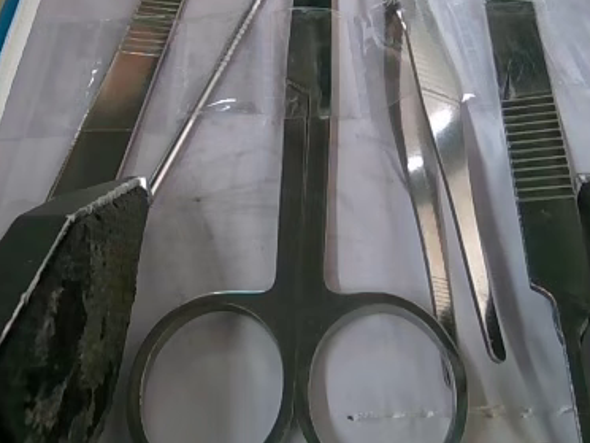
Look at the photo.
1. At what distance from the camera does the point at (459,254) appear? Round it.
9cm.
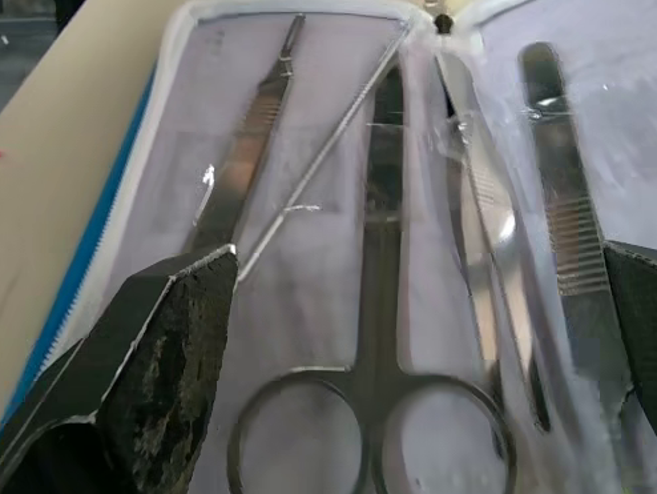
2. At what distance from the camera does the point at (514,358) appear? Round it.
9cm.
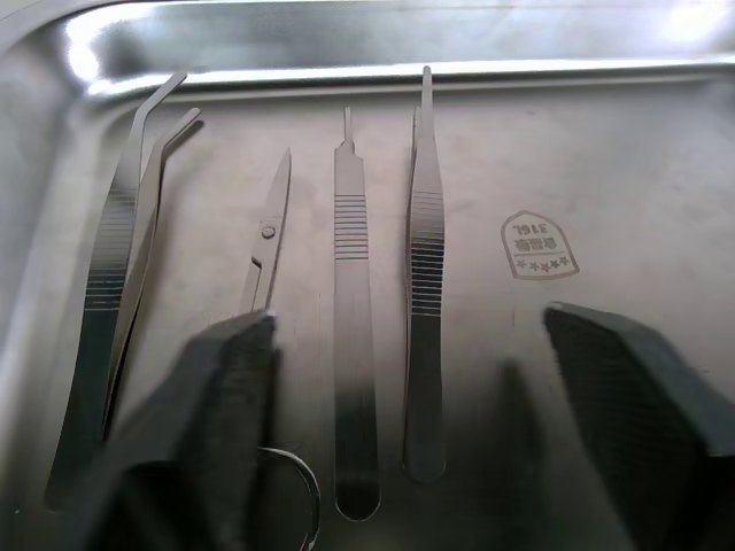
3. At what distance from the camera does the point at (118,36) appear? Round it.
14cm.
